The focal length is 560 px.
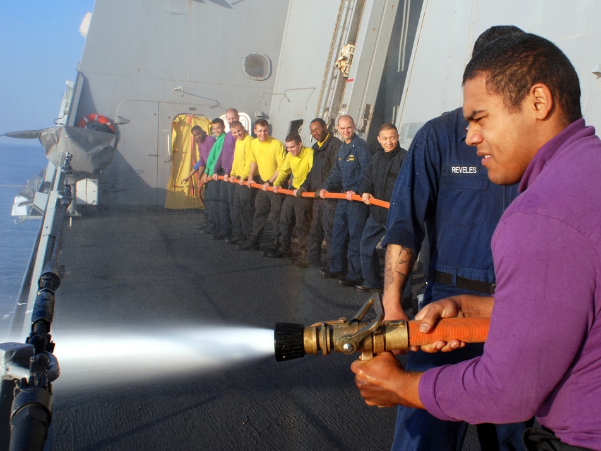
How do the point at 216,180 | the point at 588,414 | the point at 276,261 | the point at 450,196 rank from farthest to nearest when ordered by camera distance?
1. the point at 216,180
2. the point at 276,261
3. the point at 450,196
4. the point at 588,414

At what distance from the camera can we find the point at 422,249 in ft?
24.8

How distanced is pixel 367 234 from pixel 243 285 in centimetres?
171

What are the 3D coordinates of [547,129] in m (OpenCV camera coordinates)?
(0.61, -0.24, 1.37)

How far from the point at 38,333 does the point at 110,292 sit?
5.29 metres

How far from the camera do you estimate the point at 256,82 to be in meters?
15.9

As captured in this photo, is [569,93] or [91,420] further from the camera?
[91,420]

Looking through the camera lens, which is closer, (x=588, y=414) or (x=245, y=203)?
(x=588, y=414)

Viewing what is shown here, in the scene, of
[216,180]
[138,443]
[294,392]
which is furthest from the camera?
[216,180]

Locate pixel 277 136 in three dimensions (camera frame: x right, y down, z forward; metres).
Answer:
(-0.63, -2.42, 15.17)

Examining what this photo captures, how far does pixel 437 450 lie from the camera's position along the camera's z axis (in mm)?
2143

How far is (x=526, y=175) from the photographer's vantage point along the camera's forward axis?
1.39 meters

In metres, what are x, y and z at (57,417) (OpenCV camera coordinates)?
(-1.53, 1.21, 3.52)

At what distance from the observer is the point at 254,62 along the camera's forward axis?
15.9 meters

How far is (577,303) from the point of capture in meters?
1.07

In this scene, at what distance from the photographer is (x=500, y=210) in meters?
2.38

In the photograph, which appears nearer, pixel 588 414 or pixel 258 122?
pixel 588 414

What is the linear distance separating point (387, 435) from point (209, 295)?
3564mm

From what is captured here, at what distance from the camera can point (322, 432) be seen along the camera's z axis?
342 centimetres

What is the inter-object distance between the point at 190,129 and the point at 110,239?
646 centimetres

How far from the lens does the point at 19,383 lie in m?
1.34

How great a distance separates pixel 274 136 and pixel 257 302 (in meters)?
9.55

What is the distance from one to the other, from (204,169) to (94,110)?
3764mm
